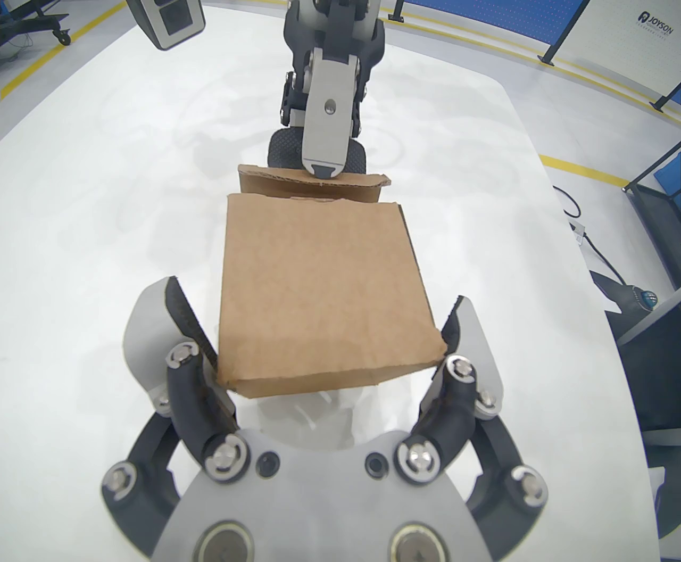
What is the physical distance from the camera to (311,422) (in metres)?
0.147

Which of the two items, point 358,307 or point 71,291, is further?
point 71,291

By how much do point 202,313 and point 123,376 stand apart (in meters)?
0.055

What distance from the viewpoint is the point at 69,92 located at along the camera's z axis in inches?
9.55

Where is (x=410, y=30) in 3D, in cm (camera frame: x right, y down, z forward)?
(75.7, -227.9, 212.0)

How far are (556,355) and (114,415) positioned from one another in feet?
1.009

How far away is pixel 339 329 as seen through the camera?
0.289ft

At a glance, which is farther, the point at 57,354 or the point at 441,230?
the point at 441,230

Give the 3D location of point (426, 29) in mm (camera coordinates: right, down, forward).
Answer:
(923, -2336, 2153)

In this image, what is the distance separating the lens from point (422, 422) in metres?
0.072

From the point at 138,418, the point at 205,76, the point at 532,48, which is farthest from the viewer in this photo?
the point at 532,48

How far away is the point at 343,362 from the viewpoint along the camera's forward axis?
8.3 cm

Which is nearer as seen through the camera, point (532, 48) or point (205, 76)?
point (205, 76)

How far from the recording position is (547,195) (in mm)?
294

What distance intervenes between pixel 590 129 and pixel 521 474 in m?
2.754

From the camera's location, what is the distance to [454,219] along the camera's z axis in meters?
0.245

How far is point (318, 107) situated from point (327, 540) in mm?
146

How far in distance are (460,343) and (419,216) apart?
17.4 cm

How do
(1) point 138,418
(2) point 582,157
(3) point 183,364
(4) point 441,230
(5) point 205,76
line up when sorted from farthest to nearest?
(2) point 582,157
(5) point 205,76
(4) point 441,230
(1) point 138,418
(3) point 183,364

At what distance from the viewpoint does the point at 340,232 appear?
0.110 m

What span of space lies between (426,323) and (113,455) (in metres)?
0.169

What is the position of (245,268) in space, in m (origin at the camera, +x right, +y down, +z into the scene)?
(-0.030, -0.006, 0.094)

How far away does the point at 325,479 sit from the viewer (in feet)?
0.179
